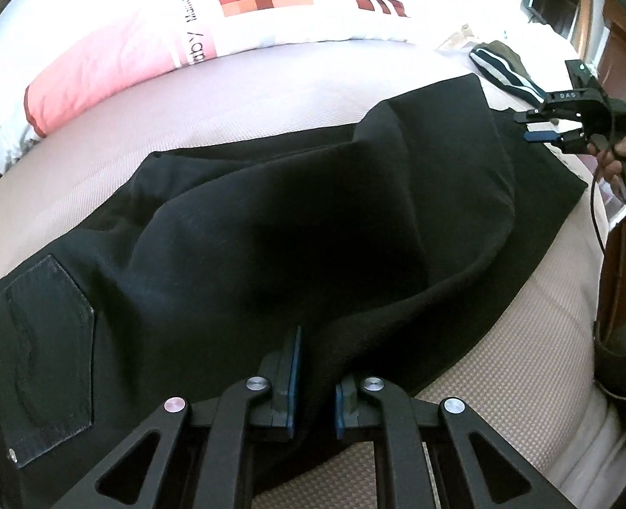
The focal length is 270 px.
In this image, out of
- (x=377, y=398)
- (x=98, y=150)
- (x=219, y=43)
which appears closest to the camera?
(x=377, y=398)

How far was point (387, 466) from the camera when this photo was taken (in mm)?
44

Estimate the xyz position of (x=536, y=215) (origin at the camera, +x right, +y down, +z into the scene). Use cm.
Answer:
(21.2, -3.9, 18.4)

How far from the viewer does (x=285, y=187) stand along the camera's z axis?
13.0 centimetres

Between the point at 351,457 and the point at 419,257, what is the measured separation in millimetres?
113

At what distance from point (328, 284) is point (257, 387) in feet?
0.232

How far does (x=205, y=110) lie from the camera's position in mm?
250

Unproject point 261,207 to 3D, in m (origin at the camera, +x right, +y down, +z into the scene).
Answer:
(-0.025, -0.023, 0.128)

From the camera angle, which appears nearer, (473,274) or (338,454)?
(338,454)

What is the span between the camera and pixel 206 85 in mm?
291

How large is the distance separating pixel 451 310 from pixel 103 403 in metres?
0.202

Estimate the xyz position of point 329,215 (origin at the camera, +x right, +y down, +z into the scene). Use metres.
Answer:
(0.008, -0.020, 0.133)

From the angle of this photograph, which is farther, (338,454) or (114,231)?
(114,231)

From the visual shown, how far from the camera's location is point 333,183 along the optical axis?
0.132m

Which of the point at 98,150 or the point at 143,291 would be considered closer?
the point at 143,291

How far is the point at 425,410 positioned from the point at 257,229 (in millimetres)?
106

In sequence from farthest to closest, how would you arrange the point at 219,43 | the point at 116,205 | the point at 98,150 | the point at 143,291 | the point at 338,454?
the point at 219,43, the point at 98,150, the point at 116,205, the point at 143,291, the point at 338,454

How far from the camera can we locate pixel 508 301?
14.2 cm

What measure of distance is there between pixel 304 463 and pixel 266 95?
0.336 m

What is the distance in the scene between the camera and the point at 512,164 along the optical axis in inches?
8.60

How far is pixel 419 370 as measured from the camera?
115 mm

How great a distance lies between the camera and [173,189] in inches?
6.49

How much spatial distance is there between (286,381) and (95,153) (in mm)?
326
